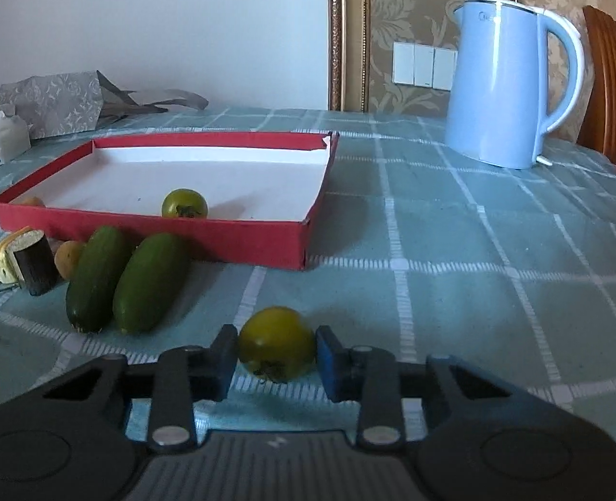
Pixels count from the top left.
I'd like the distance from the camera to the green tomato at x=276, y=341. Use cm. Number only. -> 12.5
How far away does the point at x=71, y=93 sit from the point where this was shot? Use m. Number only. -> 0.517
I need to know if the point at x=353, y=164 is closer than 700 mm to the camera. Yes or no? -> yes
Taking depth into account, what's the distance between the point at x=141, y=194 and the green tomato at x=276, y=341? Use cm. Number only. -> 25.9
